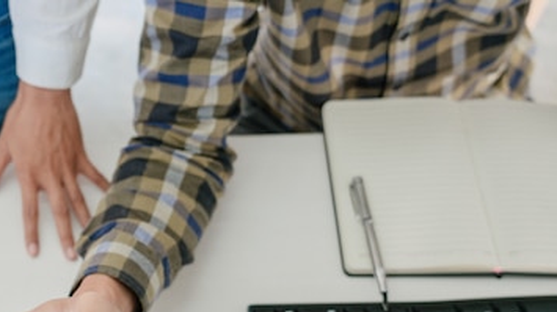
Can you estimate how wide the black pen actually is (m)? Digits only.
0.01

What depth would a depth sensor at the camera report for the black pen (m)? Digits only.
1.22

